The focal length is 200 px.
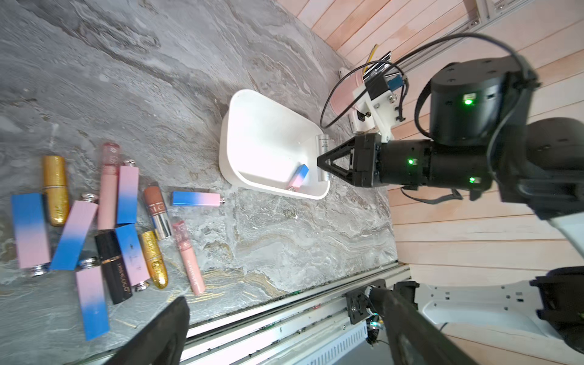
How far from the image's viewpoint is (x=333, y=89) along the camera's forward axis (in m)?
0.62

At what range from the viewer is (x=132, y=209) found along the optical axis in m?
0.26

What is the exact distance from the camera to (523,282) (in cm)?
34.7

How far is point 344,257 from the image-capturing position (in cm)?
52.8

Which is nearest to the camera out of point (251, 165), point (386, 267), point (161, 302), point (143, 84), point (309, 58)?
point (161, 302)

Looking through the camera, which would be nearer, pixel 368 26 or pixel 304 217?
pixel 304 217

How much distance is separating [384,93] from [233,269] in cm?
33.5

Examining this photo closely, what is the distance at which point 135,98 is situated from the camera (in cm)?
29.9

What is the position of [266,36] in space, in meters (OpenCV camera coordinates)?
(-0.050, -0.346, 0.501)

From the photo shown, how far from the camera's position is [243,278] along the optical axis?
350 mm

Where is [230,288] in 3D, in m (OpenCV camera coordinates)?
(-0.092, 0.155, 0.333)

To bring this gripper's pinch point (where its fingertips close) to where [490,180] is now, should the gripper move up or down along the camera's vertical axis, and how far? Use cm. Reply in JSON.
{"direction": "up", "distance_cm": 5.7}

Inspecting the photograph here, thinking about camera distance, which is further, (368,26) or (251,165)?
(368,26)

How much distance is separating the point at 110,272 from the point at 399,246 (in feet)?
2.81

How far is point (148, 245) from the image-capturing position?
0.868 ft

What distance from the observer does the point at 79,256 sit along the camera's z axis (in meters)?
0.23

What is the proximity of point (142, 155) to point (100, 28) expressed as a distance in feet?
0.58

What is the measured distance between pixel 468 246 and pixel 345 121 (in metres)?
0.54

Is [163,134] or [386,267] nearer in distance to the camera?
[163,134]

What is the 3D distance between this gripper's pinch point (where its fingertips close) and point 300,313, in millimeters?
380

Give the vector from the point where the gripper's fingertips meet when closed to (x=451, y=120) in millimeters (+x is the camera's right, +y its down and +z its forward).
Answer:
(155, -109, 97)

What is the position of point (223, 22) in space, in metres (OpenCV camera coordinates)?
(-0.132, -0.323, 0.427)

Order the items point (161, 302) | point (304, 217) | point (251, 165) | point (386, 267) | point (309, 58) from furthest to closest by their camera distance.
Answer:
point (386, 267)
point (309, 58)
point (304, 217)
point (251, 165)
point (161, 302)

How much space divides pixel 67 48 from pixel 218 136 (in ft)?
0.68

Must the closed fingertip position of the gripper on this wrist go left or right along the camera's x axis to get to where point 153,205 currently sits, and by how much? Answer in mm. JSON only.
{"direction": "left", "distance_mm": 178}

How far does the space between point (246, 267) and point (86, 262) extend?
20.7 centimetres

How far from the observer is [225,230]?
347mm
